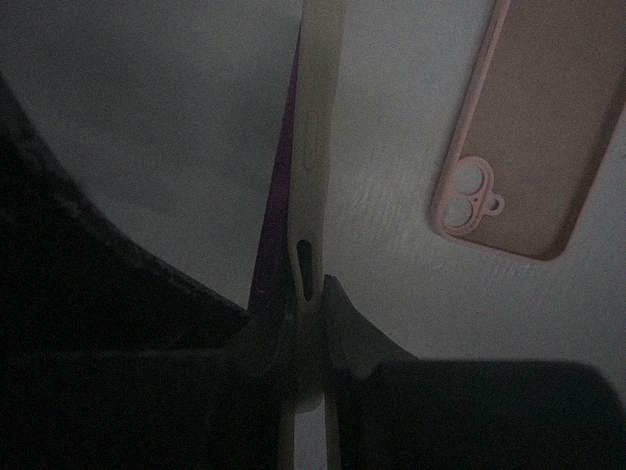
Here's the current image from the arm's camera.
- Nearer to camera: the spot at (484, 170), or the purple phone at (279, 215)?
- The purple phone at (279, 215)
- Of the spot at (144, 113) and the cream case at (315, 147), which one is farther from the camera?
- The spot at (144, 113)
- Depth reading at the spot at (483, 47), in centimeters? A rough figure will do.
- Roughly 18 cm
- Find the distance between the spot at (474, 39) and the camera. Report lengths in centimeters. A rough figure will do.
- Roughly 18 cm
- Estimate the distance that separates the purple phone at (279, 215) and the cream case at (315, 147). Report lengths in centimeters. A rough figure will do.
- Roughly 2 cm
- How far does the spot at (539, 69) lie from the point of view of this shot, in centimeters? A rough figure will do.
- Roughly 19 cm
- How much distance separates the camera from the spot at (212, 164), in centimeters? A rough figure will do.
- Roughly 20 cm
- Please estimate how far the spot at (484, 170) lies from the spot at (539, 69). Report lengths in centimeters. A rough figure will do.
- Roughly 5 cm
